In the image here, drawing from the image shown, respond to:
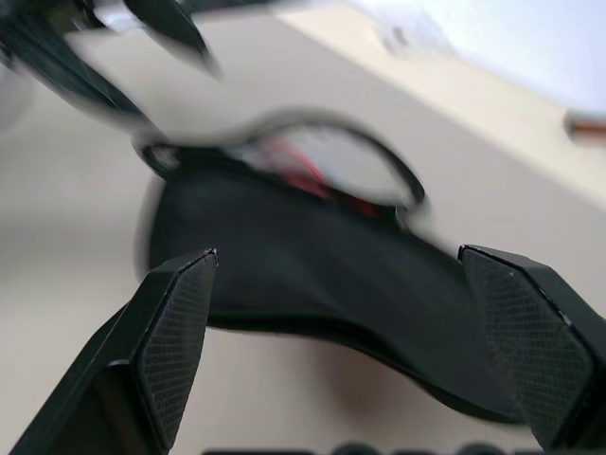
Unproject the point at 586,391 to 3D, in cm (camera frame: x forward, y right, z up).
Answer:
(6.1, 4.8, -2.7)

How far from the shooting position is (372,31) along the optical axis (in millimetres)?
685

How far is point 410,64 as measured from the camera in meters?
0.610

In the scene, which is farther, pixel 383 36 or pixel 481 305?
pixel 383 36

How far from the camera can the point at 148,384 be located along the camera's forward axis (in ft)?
0.206

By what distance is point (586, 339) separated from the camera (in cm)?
6.1

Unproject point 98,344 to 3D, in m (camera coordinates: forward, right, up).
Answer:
(0.062, -0.034, -0.020)

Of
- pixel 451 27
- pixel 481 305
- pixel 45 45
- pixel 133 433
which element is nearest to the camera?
pixel 133 433

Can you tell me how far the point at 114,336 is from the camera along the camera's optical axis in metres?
0.064

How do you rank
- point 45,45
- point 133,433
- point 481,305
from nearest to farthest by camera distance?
point 133,433 < point 481,305 < point 45,45

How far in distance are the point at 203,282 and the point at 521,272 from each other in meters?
0.072

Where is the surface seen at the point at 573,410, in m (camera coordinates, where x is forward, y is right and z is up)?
(0.063, 0.047, -0.031)

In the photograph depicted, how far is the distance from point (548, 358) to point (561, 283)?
0.60 inches

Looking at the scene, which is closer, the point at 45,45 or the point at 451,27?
the point at 45,45

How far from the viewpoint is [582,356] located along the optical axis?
60 millimetres

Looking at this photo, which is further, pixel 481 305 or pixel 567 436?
pixel 481 305

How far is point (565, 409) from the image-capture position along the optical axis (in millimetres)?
65

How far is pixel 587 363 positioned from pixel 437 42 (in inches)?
29.17

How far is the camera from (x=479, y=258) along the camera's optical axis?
3.74 inches

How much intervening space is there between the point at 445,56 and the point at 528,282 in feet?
2.211

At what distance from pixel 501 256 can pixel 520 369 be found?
0.025m

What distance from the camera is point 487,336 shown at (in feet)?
0.300
